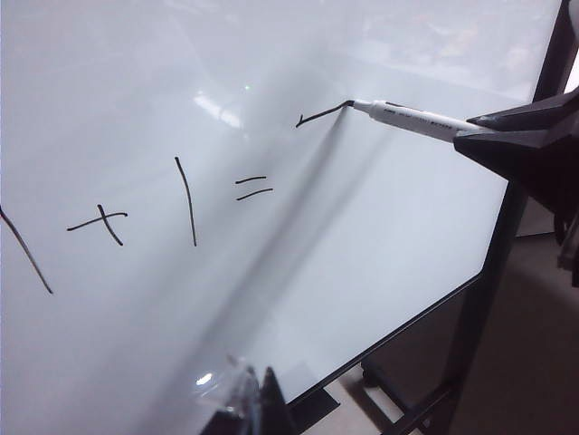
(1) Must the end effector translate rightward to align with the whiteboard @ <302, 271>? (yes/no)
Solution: yes
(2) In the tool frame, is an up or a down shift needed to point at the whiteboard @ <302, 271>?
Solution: down
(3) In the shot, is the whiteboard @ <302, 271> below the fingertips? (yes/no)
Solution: no
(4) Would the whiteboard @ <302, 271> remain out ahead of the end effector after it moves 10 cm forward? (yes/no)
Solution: yes
